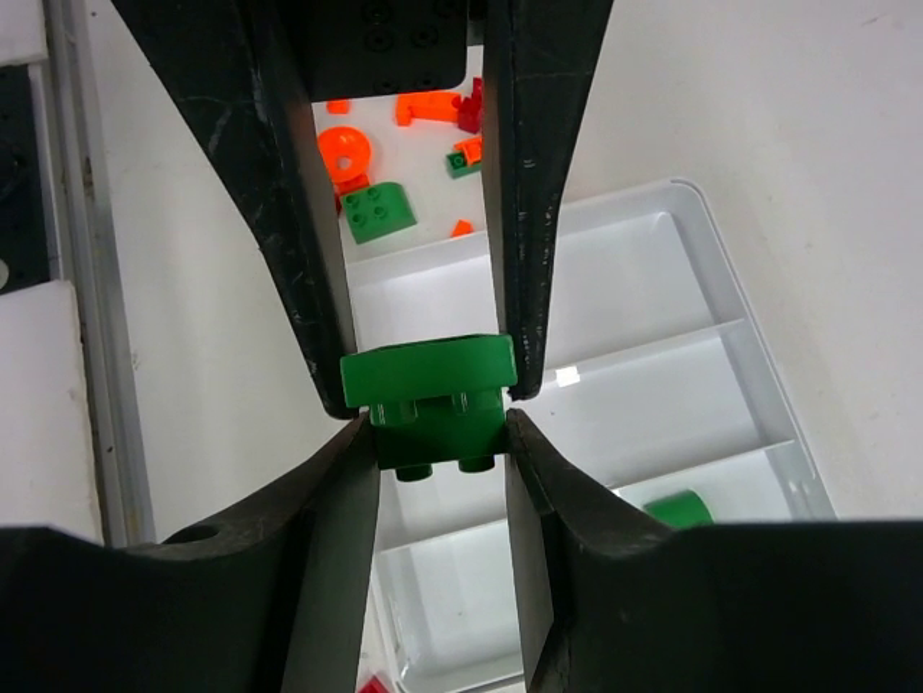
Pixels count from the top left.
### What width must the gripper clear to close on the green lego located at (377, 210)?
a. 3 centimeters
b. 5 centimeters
b. 5 centimeters

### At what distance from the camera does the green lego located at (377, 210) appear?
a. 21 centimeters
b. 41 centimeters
b. 41 centimeters

